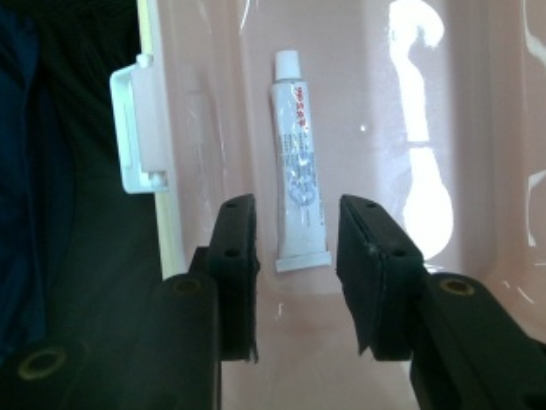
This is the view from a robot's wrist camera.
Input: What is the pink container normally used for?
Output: It is normally used for holding or storing items.
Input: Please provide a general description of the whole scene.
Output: A mostly white tube with red and blue printing lies in a glossy pink plastic container with a pale clip on its side. Two black gripper fingers extend into view from the bottom of the photo. Bright reflections appear on the right side of the container, and dark fabric is visible on the left.
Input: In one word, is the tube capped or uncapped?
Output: Capped
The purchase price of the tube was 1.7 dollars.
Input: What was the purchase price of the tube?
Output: 1.7 dollars
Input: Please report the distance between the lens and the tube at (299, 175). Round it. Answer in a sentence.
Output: I'd estimate 0.23 metres.
